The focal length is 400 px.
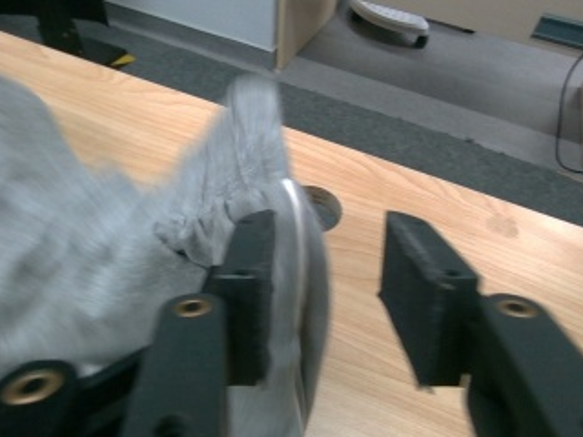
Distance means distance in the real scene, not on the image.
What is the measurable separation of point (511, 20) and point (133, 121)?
1172 mm

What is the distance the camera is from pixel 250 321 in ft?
0.24

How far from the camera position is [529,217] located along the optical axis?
0.33 meters

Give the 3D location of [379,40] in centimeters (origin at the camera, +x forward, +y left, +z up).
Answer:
(174.0, -39.0, 78.6)

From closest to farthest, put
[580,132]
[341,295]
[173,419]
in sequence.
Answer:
[173,419] → [341,295] → [580,132]

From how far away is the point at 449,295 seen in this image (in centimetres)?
7.0

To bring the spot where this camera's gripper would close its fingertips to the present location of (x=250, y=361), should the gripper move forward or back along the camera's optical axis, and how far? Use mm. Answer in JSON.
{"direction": "back", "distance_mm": 38}

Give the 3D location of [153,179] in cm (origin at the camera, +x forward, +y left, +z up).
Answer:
(32.1, 11.1, 3.2)

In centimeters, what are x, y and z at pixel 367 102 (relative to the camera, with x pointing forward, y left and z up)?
(143.9, -27.5, 42.2)

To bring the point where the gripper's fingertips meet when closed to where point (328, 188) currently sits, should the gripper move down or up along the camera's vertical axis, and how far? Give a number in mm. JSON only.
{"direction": "up", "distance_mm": 31}

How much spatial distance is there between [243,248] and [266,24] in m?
1.52

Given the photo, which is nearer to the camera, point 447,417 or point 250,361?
point 250,361

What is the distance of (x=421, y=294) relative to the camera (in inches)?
2.99

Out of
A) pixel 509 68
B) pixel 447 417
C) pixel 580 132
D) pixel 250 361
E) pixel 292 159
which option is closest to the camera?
pixel 250 361

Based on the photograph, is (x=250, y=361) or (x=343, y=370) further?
(x=343, y=370)

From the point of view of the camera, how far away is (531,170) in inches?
49.64

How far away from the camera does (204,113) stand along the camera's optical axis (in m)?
0.38

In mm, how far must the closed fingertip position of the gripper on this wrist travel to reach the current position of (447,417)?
172

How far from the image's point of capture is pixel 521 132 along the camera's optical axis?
138.8cm

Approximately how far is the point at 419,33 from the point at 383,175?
1601 mm

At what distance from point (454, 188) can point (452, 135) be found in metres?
1.12

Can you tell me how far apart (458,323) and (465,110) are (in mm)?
1565

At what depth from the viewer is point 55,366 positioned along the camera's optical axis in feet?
0.20

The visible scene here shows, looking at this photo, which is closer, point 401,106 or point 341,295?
point 341,295

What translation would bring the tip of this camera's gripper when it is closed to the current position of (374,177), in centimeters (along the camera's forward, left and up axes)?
(23.0, -6.2, 4.2)

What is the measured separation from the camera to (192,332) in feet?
0.20

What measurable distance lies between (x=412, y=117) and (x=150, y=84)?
3.827 ft
